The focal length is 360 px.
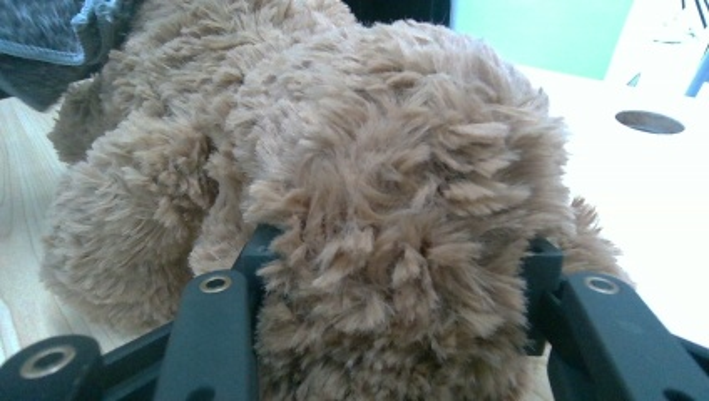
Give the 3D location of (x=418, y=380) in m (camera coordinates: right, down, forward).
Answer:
(0.013, 0.035, 0.071)

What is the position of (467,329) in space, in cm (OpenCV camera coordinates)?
(2.2, 2.5, 7.0)

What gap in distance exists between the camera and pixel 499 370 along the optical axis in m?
0.07

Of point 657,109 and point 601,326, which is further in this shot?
point 657,109

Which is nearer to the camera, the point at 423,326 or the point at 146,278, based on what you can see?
the point at 423,326

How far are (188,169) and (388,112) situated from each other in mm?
69

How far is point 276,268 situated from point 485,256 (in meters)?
0.04

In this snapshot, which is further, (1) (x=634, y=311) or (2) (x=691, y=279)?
(2) (x=691, y=279)

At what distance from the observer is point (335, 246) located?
0.07m

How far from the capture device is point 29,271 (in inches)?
7.74

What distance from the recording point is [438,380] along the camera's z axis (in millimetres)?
71

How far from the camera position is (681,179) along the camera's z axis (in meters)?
0.24

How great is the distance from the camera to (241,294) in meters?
0.07

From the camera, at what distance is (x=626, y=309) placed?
0.210 ft

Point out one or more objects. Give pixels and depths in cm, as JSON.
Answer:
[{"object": "bear", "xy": [393, 276], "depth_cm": 6.8}]

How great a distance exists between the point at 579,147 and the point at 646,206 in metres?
0.08

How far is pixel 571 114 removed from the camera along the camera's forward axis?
33.1cm

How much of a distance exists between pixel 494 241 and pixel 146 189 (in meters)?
0.10
